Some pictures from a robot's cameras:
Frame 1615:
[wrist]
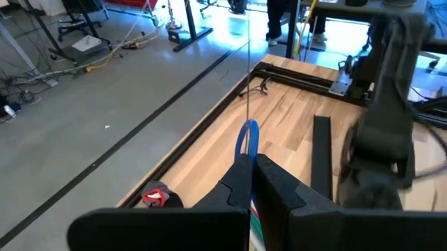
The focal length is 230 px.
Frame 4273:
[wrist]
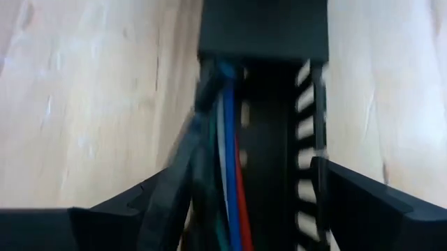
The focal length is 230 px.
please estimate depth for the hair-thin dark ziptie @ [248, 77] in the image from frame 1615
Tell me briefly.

About 86 cm.

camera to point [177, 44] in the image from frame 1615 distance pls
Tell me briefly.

The camera is 296 cm from point [177, 44] in the image from frame 1615.

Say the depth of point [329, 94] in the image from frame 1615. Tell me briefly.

It's roughly 76 cm from the lens.

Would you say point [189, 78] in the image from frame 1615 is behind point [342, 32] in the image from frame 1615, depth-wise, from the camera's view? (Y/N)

N

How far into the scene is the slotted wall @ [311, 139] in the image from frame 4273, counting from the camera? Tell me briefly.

Depth: 10 cm.

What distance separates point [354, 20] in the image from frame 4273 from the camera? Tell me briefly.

About 15 cm from the camera.

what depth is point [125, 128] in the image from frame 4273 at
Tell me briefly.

13 cm.

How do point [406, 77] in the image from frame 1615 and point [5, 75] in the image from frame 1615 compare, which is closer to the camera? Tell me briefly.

It looks like point [406, 77] in the image from frame 1615 is nearer.

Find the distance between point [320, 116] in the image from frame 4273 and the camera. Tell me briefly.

9 cm, roughly.

